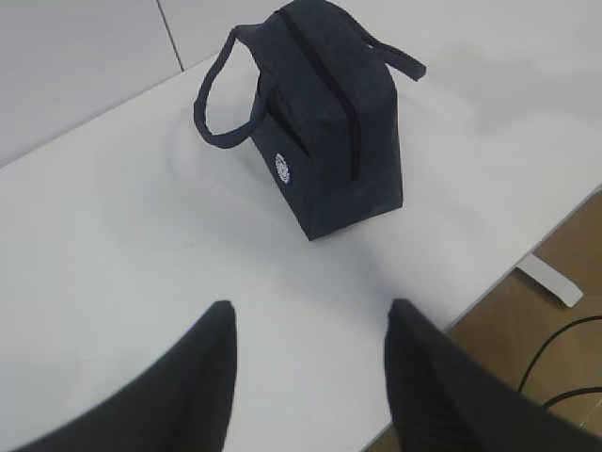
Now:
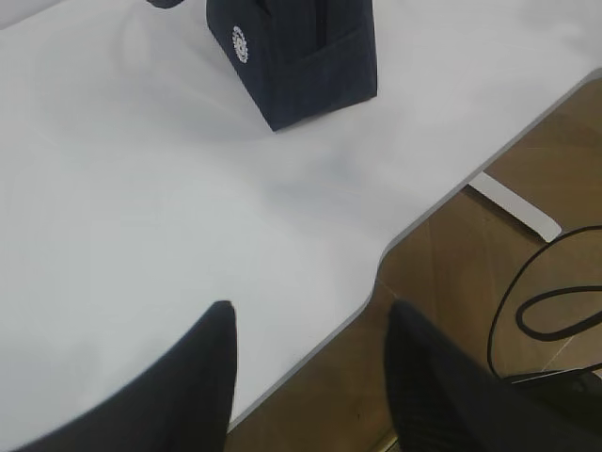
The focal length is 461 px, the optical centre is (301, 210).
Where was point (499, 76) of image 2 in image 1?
[514, 190]
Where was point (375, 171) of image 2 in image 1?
[404, 283]
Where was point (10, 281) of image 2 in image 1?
[84, 386]
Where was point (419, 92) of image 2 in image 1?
[441, 204]
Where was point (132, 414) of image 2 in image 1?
on the gripper
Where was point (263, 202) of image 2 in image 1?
[304, 312]
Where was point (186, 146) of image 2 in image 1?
[233, 254]
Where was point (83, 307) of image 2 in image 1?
hidden
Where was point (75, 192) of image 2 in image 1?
[137, 299]
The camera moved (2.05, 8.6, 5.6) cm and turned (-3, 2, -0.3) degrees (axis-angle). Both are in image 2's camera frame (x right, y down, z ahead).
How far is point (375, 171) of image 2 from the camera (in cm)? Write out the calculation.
In image 1: (404, 283)
Lens distortion: small
Without the rotation = (404, 283) rotated by (3, -2, 0.3) degrees = (386, 258)
Disparity in y = 258 − 171 = 87 px
Pixels from centre = 258 − 210 = 48 px
Depth = (focal length × move down − pixels from centre × move ahead) / disparity = (461 × 8.6 − 48 × 5.6) / 87 = (3964.6 − 268.8) / 87 = 3695.8 / 87 = 42.5 cm
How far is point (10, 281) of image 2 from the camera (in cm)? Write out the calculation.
In image 1: (84, 386)
Lens distortion: small
Without the rotation = (84, 386) rotated by (3, -2, 0.3) degrees = (67, 360)
Disparity in y = 360 − 281 = 79 px
Pixels from centre = 360 − 210 = 150 px
Depth = (focal length × move down − pixels from centre × move ahead) / disparity = (461 × 8.6 − 150 × 5.6) / 79 = (3964.6 − 840) / 79 = 3124.6 / 79 = 39.6 cm
